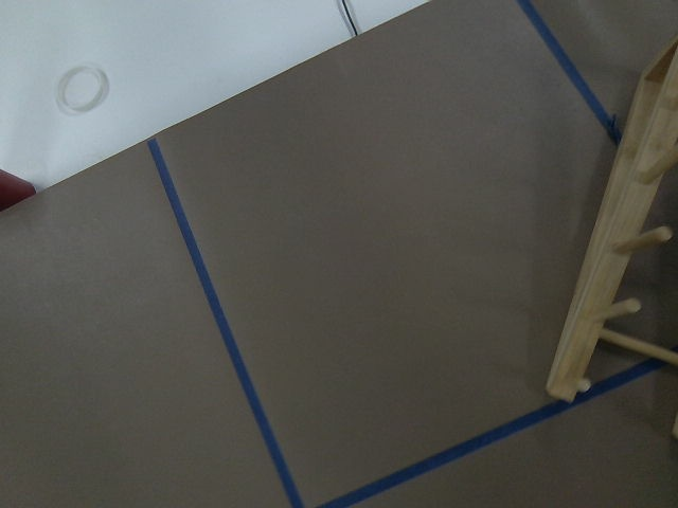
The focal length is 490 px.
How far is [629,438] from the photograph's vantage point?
0.393 metres

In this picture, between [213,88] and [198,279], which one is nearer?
[198,279]

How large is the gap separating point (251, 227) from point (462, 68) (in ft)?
0.837

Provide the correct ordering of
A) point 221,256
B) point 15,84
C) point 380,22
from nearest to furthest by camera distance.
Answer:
point 221,256
point 380,22
point 15,84

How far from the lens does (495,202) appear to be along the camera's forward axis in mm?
446

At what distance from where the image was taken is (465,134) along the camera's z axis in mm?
463

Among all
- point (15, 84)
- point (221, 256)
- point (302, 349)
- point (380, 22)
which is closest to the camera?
point (302, 349)

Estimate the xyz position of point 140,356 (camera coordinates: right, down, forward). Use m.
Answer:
(-0.188, 0.094, 0.464)

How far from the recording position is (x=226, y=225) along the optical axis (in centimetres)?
47.9

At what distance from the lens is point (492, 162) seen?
0.454 m

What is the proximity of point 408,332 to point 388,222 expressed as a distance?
102mm

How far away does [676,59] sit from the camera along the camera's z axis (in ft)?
1.178

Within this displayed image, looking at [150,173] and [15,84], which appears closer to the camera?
[150,173]

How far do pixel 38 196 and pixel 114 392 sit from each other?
0.224 meters

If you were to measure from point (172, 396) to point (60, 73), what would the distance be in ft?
1.574

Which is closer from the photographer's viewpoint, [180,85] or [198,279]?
[198,279]

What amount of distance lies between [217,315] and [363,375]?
0.147 metres

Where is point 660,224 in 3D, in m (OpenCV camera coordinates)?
(0.277, -0.028, 0.423)

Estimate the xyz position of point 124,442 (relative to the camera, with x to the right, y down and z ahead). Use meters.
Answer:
(-0.197, 0.170, 0.450)

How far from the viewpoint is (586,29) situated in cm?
46.6

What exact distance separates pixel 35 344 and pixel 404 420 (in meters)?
0.362

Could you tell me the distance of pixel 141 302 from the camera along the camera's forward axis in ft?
1.559

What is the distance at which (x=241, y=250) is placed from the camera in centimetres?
47.2
